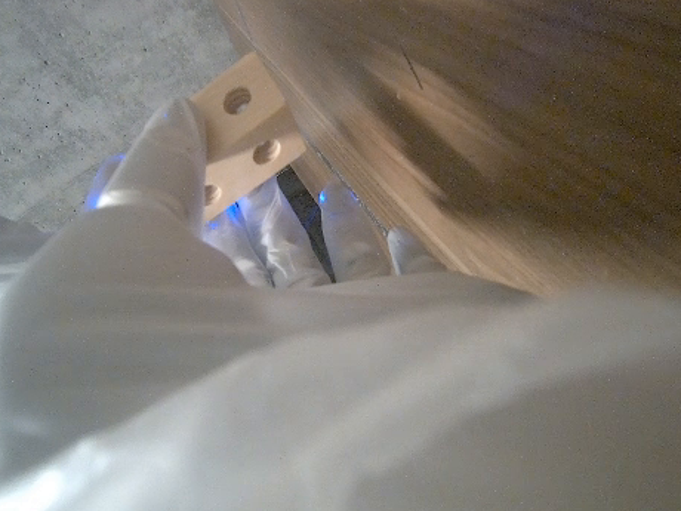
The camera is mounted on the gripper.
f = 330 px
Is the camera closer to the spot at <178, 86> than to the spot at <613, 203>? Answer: no
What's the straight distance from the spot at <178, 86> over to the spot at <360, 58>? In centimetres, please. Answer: 59.0 centimeters
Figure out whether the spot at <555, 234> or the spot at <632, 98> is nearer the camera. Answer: the spot at <632, 98>
